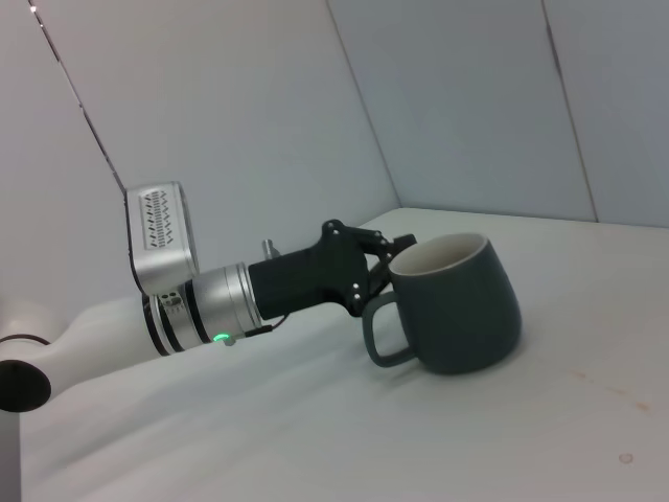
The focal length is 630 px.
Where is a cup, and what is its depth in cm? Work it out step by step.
Location: (454, 295)
Endpoints: (363, 327), (512, 290)
Size in pixels = sqrt((512 - 363)^2 + (327 - 290)^2) = 154 px
Actual size ≈ 11.9 cm
Distance from the camera = focal length * actual size / size in pixels = 630 * 11.9 / 154 = 48.7 cm
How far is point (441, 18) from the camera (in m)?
0.718
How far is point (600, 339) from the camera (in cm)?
46.2
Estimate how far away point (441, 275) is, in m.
0.458
